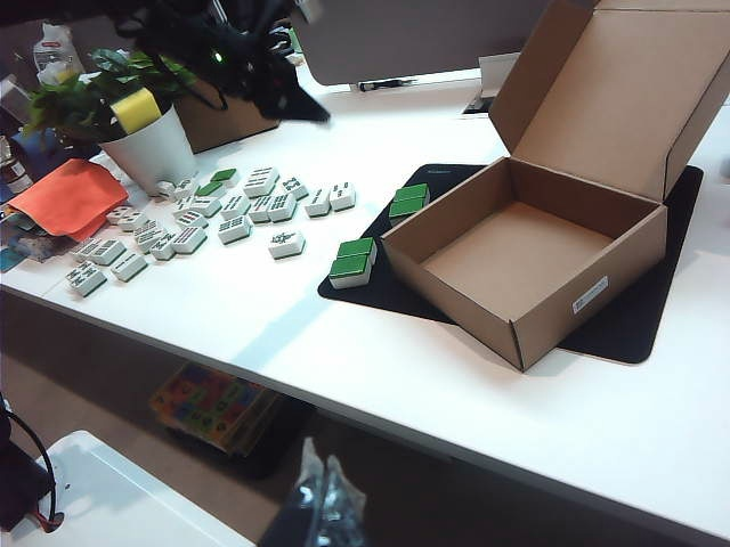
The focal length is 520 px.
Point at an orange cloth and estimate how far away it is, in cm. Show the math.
Position in the image: (70, 202)
Edges: (41, 227), (102, 167)
Size in pixels = √((102 − 41)² + (227 − 167)²) = 86 px
Actual size ≈ 16.1 cm
Distance = focal length × actual size ÷ size in pixels = 520 × 16.1 ÷ 86 = 97.3 cm
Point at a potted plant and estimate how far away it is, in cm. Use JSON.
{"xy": [153, 154], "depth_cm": 96.3}
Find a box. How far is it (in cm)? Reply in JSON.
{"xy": [607, 103], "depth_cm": 53.1}
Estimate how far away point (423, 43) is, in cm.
95.9
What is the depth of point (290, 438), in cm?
135.8
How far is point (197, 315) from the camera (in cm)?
67.6
